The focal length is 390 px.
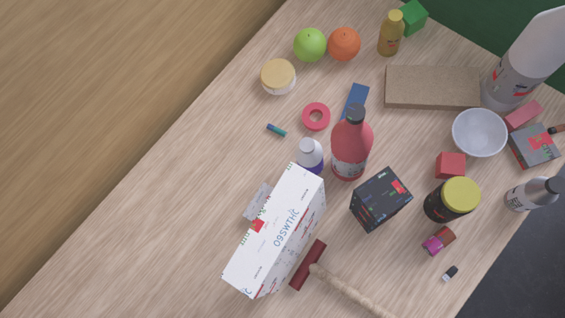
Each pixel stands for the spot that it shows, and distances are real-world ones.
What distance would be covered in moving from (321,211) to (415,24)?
491 mm

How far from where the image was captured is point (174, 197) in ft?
2.927

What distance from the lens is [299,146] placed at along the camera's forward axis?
0.756 meters

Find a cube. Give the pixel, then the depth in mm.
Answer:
[449, 165], 788 mm

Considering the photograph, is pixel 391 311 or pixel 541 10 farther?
pixel 541 10

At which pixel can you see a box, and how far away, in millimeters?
(277, 234), 566 millimeters

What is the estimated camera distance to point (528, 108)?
81.5 cm

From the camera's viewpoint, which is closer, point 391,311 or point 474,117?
point 391,311

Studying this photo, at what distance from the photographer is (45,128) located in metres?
0.686

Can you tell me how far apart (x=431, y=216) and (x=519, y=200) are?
162mm

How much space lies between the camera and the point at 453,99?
0.845 metres

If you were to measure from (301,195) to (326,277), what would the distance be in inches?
10.95

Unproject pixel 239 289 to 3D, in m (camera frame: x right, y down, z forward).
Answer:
(-0.061, 0.186, 0.551)

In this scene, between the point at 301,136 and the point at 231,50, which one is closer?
the point at 301,136

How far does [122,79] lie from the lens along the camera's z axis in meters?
0.759

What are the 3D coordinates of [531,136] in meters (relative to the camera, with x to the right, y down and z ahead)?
(0.519, -0.047, 0.803)

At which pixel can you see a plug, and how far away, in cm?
(449,273), 76.5 cm

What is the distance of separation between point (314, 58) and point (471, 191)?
45.1cm

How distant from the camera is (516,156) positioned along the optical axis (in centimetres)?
81.5

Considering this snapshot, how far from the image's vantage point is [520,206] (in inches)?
29.46
